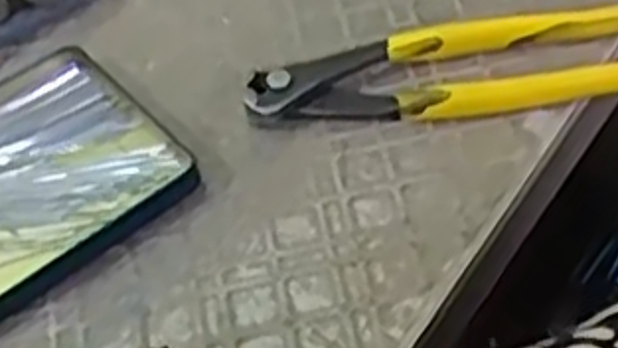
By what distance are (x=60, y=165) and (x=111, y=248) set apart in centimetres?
4.9

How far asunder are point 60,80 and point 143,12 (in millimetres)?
49

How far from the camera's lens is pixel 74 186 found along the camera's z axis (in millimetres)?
439

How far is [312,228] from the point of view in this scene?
0.414 metres

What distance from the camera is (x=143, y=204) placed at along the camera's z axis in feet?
1.408

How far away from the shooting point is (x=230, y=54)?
0.479 metres

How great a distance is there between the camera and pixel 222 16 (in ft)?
1.618

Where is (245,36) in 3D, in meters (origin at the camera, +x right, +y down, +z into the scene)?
(-0.027, -0.059, 0.485)

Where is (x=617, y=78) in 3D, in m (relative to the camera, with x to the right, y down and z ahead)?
(0.123, -0.038, 0.433)

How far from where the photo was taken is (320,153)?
437mm

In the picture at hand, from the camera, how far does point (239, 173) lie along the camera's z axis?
17.16 inches

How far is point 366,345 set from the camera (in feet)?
1.242

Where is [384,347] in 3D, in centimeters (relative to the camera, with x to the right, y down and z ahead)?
(2.6, 5.9, 37.7)

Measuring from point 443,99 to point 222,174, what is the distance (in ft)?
0.298

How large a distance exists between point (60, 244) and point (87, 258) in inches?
0.53

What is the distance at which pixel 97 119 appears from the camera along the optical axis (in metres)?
0.460
